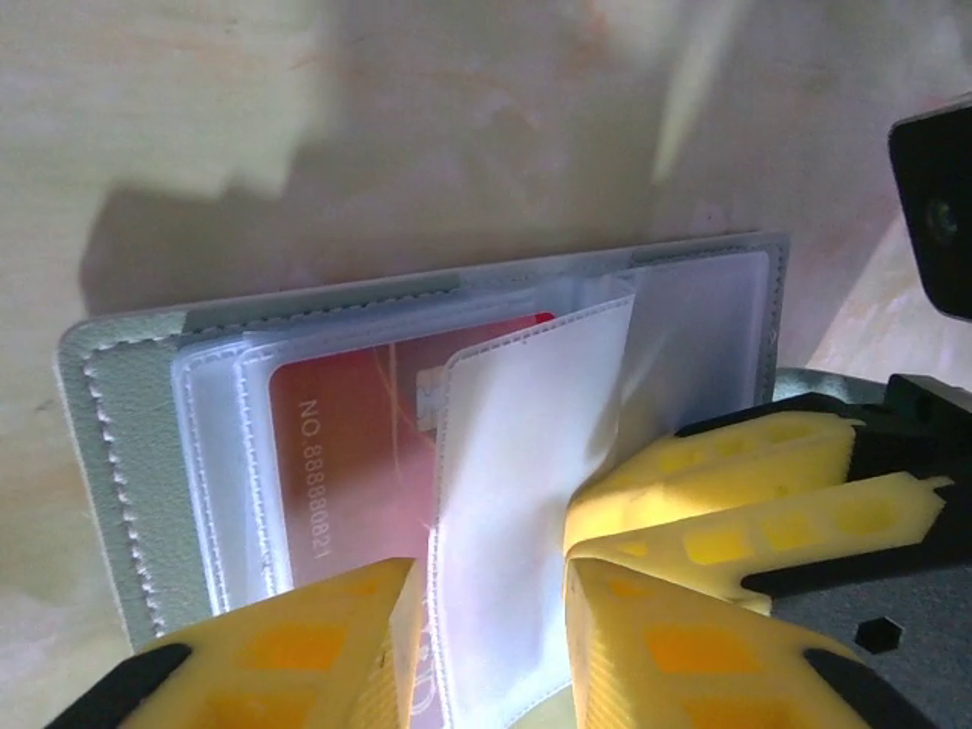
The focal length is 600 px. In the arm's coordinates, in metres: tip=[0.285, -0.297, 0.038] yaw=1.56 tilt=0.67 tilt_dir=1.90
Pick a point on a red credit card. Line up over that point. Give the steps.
Red credit card: pixel (342, 456)
Where the gripper would land: (443, 510)
Offset right in the image ~ -0.018 m
Offset up in the image ~ 0.016 m
Image right, in the arm's axes = (cos(yaw), sin(yaw)) = (cos(1.56), sin(1.56)) = (0.011, 1.000)
Image up, in the arm's axes = (-sin(yaw), cos(yaw)) = (-1.000, 0.011)
Move = offset right * image right + offset up * image up = -0.018 * (0.011, 1.000) + 0.016 * (-1.000, 0.011) = (-0.016, -0.018) m
Target = tip + move = (0.285, -0.297) + (-0.016, -0.018) = (0.269, -0.315) m
Distance to move = sqrt((-0.016)**2 + (-0.018)**2) = 0.024 m
Lined up before the move (within 0.02 m)? 0.024 >= 0.02, so no
